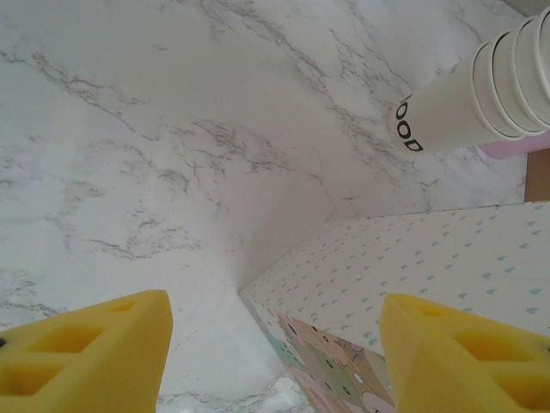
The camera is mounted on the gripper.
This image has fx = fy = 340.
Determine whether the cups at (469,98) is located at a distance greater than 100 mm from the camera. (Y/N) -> Y
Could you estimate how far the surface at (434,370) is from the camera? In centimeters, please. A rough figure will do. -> 6 cm
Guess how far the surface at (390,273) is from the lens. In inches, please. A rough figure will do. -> 7 in
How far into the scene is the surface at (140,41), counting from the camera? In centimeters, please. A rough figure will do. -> 27 cm
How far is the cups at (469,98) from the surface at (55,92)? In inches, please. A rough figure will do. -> 13 in
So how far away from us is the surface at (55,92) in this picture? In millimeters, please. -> 245 mm
